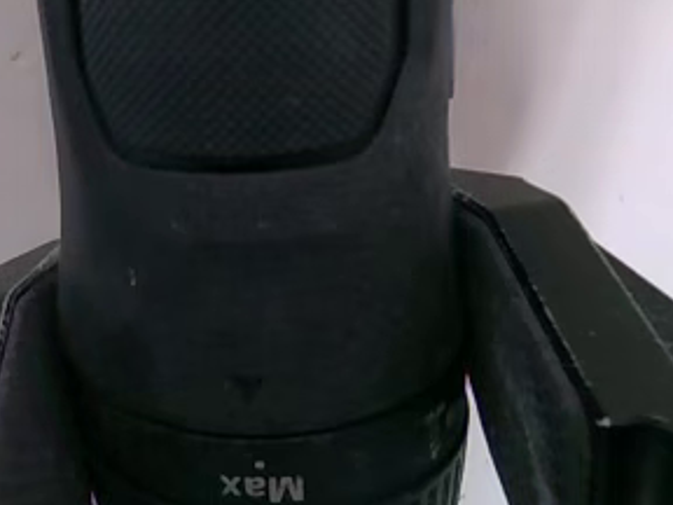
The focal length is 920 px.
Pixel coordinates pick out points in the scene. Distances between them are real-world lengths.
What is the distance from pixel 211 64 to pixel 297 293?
0.019 m

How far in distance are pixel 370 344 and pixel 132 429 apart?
0.073 ft

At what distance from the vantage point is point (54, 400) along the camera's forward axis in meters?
0.080

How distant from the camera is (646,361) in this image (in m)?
0.069

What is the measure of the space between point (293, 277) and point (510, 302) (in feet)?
0.059

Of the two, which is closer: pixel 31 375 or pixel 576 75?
pixel 31 375

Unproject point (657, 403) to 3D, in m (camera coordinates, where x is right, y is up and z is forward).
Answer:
(0.021, -0.010, 0.066)

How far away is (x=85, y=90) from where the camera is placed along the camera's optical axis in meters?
0.066

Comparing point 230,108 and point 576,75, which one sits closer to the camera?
point 230,108

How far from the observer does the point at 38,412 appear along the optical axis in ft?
0.246

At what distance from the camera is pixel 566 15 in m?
0.101

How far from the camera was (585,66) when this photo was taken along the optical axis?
0.105 metres

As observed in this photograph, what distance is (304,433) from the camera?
7.8 centimetres

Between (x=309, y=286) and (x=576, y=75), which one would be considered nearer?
(x=309, y=286)

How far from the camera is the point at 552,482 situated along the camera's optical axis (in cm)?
7.3

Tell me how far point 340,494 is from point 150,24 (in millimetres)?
43

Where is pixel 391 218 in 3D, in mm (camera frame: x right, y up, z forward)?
(4, 3, 73)

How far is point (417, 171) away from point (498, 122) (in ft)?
0.121

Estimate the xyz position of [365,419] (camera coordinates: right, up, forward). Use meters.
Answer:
(0.002, -0.014, 0.079)

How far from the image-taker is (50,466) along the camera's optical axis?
0.076 meters
